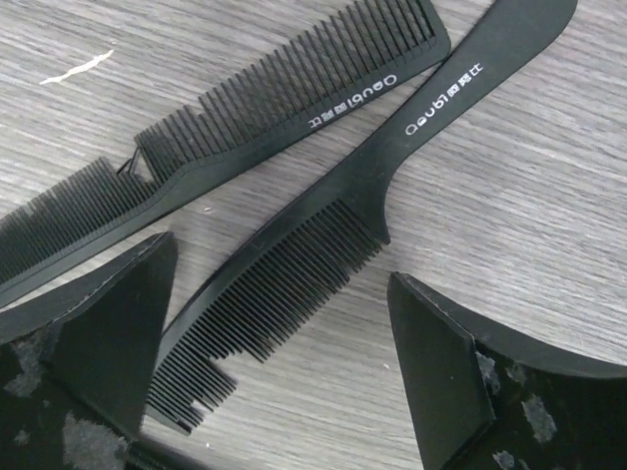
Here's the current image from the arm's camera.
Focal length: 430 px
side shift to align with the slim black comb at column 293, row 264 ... 0.006 m to the right.
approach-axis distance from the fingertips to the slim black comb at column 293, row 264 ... 0.006 m.
